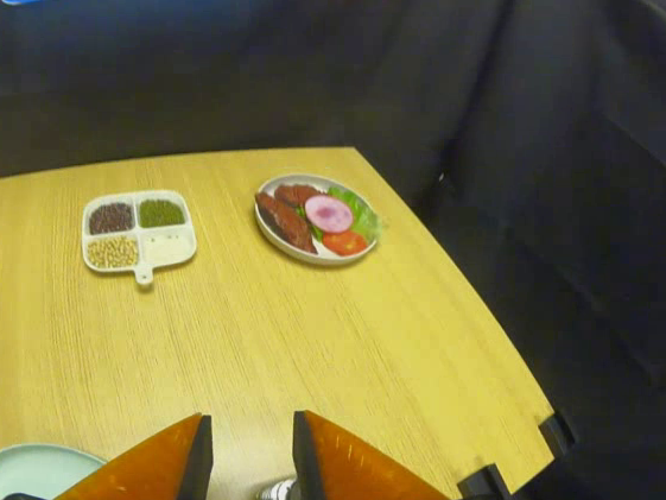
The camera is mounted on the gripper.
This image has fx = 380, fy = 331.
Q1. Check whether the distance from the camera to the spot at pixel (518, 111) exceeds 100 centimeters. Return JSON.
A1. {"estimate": false}

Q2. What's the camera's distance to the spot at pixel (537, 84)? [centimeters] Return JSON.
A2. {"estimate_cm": 63.9}

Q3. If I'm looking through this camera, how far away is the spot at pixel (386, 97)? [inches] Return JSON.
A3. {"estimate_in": 28.9}

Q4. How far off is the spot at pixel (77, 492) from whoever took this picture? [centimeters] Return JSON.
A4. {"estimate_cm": 6.4}

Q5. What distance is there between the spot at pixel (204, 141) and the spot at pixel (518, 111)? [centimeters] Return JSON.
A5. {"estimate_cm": 65.5}

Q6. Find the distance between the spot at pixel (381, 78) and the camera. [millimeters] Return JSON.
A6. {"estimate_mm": 687}

